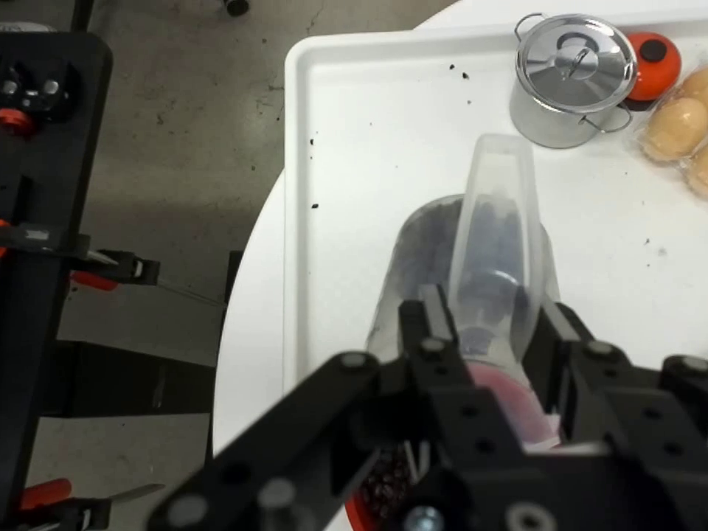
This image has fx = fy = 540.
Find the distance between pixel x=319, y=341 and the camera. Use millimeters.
It's roughly 480 mm from the lens.
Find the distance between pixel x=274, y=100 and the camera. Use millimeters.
It's roughly 1366 mm from the lens.
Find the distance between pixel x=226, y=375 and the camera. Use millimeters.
It's roughly 487 mm from the lens.
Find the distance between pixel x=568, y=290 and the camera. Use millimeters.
It's roughly 466 mm from the lens.
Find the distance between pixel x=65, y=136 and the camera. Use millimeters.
It's roughly 443 mm from the lens.
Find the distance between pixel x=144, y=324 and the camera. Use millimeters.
It's roughly 1265 mm from the lens.
